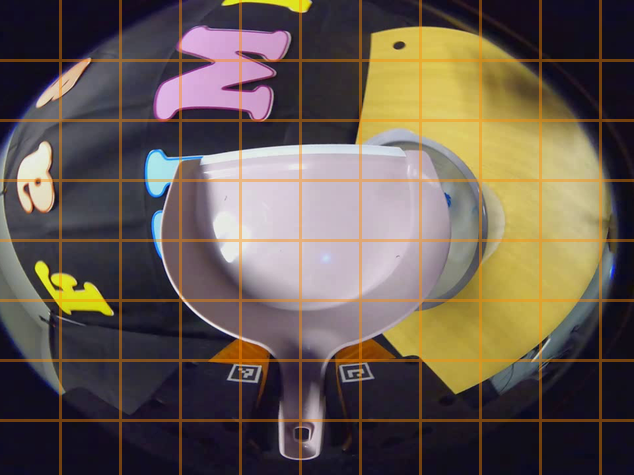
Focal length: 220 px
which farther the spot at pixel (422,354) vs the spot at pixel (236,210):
The spot at pixel (422,354).
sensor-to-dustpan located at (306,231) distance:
14 centimetres.
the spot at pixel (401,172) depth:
14 centimetres.
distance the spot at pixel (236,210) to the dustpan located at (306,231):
5 centimetres.
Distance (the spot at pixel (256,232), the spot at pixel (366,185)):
8 centimetres.
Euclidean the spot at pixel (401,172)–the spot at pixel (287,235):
10 centimetres.
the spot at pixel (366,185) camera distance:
14 centimetres.
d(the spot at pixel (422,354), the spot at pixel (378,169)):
46 centimetres.
